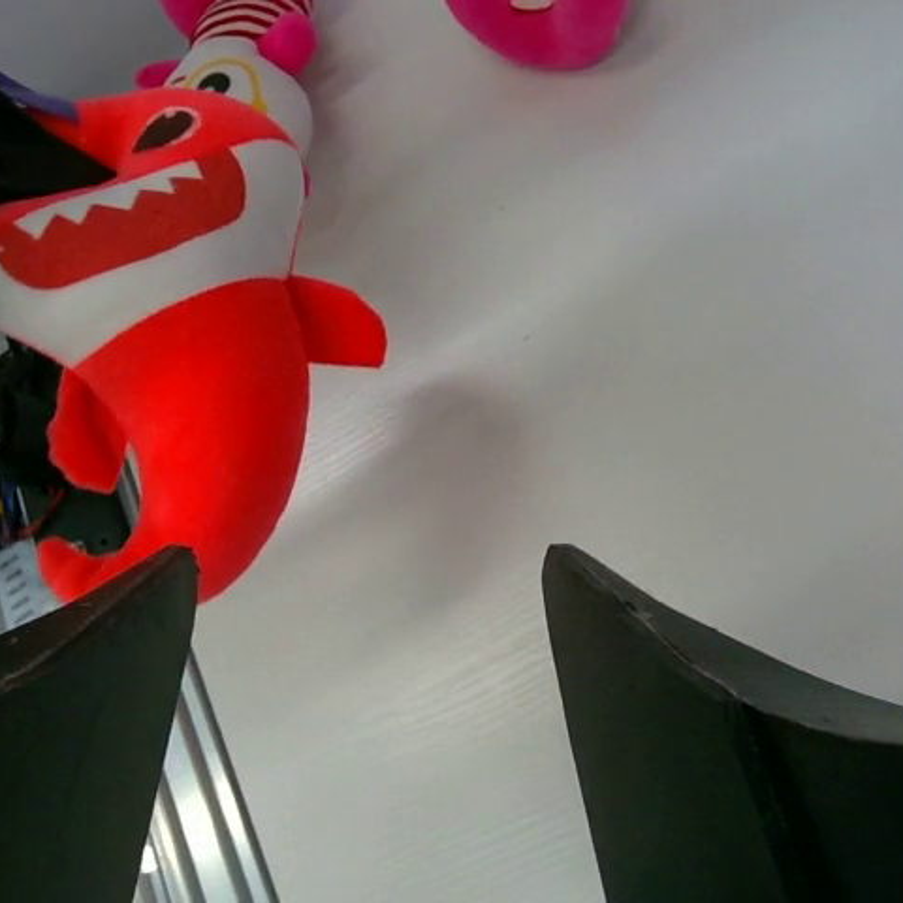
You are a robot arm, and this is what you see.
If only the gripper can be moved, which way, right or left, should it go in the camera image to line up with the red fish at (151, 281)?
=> Left
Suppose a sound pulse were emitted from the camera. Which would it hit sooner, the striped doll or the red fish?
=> The red fish
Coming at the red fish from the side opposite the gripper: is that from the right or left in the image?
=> Left
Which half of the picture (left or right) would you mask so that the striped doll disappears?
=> Left
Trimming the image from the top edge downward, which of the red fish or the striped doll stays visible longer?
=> The red fish
